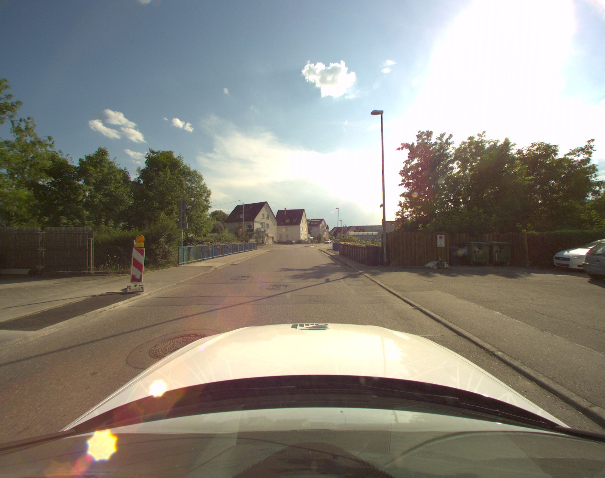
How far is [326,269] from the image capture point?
37.9ft

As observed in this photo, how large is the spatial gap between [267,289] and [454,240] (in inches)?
473

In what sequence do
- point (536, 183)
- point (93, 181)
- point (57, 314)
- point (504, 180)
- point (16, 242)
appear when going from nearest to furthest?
point (57, 314)
point (16, 242)
point (93, 181)
point (504, 180)
point (536, 183)

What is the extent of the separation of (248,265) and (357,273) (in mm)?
6542

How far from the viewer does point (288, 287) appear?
24.4 feet

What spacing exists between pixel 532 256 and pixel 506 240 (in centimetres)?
150

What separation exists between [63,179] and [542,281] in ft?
87.0

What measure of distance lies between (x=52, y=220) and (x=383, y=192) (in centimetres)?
2219

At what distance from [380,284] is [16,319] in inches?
346

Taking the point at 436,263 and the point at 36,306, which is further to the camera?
the point at 436,263

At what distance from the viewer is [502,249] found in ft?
39.8

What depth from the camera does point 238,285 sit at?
25.7ft

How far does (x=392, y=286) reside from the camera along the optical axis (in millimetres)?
7288

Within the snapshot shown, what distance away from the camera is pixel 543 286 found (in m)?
7.29

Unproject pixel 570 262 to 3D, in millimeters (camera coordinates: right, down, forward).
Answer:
(11041, 1012, 9483)

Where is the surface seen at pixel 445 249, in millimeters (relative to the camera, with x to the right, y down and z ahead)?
(7184, 609, 11735)

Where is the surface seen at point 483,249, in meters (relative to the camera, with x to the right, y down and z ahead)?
(9.62, 0.61, 12.30)

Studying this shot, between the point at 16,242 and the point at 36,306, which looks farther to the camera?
the point at 16,242

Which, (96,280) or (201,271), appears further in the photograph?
(201,271)

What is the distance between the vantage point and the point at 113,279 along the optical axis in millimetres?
8554

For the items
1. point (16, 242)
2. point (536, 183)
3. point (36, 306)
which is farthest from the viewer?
point (536, 183)

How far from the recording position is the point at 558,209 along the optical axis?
19.2 meters

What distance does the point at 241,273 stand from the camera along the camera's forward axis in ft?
34.3
